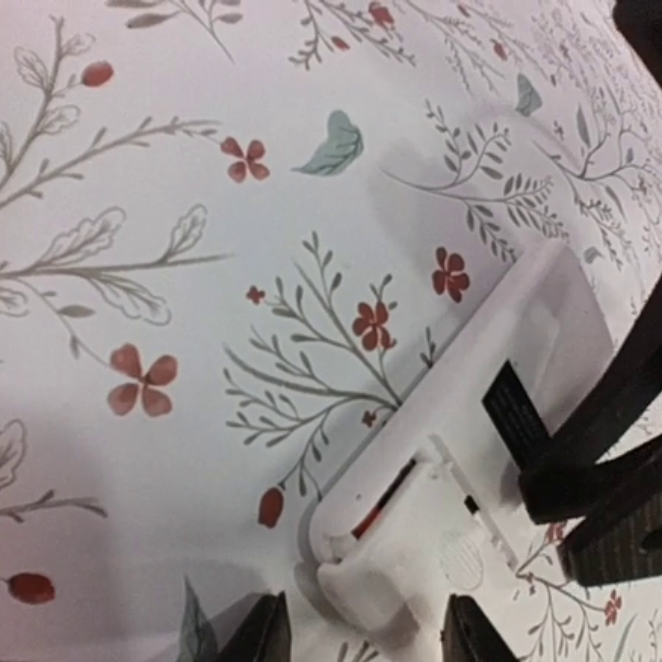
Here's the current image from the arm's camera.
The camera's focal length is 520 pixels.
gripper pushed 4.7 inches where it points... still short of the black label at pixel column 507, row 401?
No
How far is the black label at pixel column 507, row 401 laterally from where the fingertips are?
Estimate: 1.4 inches to the right.
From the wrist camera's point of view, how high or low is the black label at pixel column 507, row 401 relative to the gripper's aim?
About 0.9 inches up.
